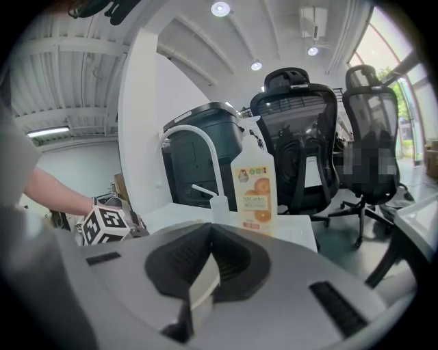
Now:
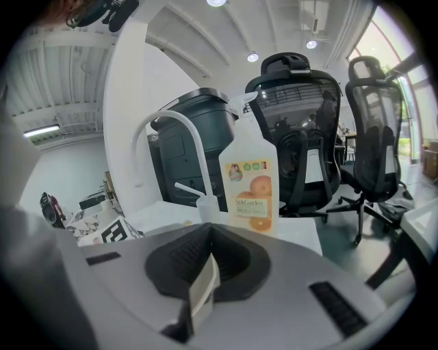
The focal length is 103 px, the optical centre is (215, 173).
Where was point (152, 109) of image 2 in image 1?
[162, 116]
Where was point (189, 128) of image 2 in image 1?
[205, 139]
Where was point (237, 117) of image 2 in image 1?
[243, 130]
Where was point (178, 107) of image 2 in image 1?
[190, 119]
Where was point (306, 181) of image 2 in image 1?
[305, 186]
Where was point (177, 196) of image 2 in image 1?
[186, 199]
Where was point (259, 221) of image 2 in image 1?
[262, 213]
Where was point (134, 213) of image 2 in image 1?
[147, 214]
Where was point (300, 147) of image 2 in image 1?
[299, 154]
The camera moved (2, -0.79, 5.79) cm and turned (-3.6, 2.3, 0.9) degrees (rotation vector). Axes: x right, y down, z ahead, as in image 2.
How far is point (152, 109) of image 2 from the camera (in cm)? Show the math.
In image 1: (162, 116)
Lens distortion: too large to triangulate
Depth by eye ≈ 122.5 cm
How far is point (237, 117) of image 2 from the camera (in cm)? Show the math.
In image 1: (243, 130)
Lens distortion: too large to triangulate
Depth by eye ≈ 53.6 cm
